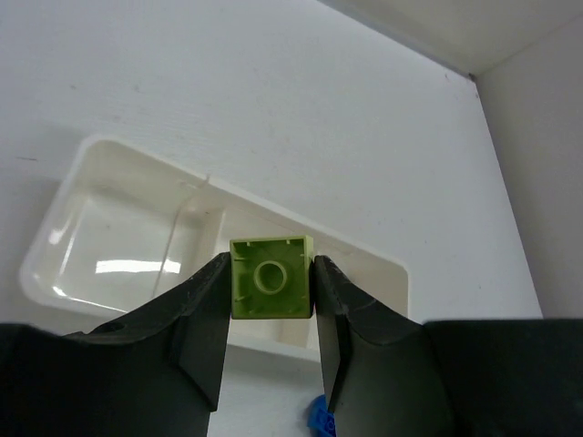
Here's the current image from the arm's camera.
Question: Estimate the distance from the camera to the point at (39, 95). Report lengths in cm. Digits only.
Answer: 24.1

Question: What's the depth of the point at (420, 199) in this frame? Report lengths in cm. Digits only.
Answer: 46.9

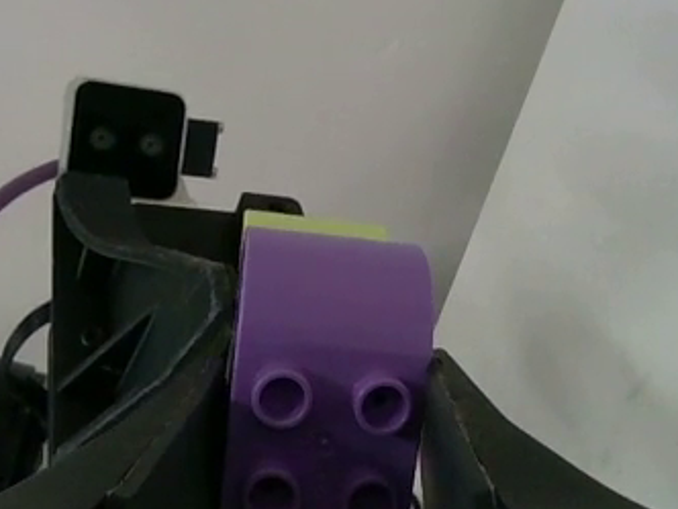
Question: Estimate the distance from the camera to the point at (146, 295). Report lengths in cm. Digits only.
Answer: 20.1

Question: What's the depth of the point at (27, 135) in this frame? Report lengths in cm. Digits only.
Answer: 65.7

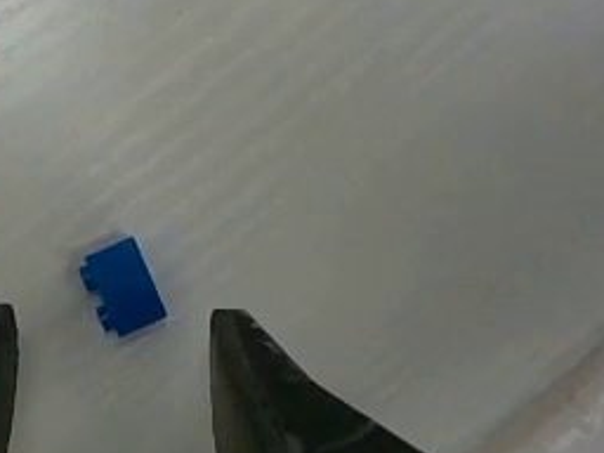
Question: Estimate the distance from the camera to the point at (362, 395). Report lengths in cm. Digits only.
Answer: 18.0

Question: What's the depth of the point at (24, 46) in this frame? Report lengths in cm. Digits only.
Answer: 16.7

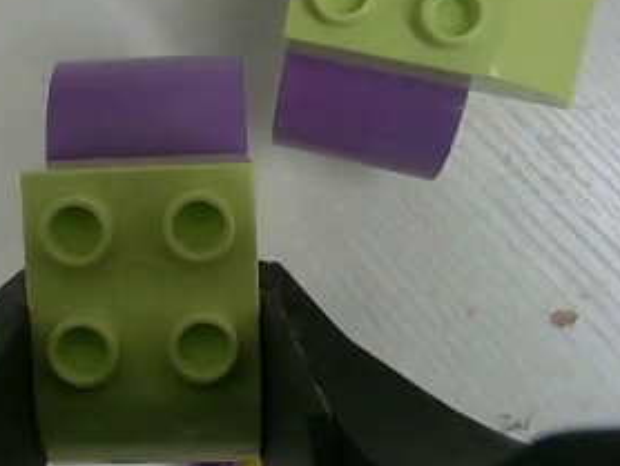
Question: Estimate the distance from the camera to the point at (119, 451). Report lengths in cm. Digits only.
Answer: 12.8

Question: What's the depth of the point at (431, 21) in this frame? Report lengths in cm. Digits only.
Answer: 13.0

